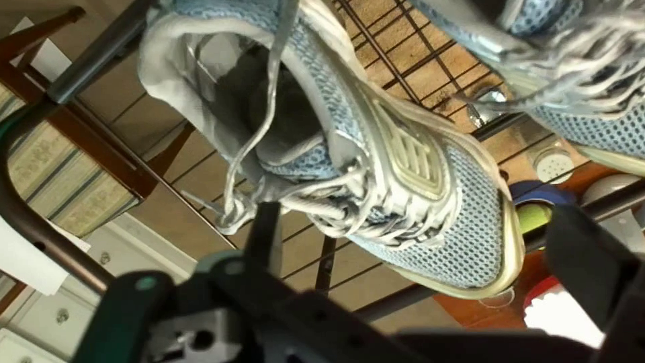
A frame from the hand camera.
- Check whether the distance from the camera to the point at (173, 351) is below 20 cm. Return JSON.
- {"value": true}
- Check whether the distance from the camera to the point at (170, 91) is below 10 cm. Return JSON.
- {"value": false}
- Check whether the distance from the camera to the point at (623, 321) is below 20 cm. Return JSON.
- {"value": true}
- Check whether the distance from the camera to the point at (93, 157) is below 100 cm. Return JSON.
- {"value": false}
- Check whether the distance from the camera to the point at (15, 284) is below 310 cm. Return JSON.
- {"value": true}
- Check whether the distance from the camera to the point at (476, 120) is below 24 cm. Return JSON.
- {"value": false}
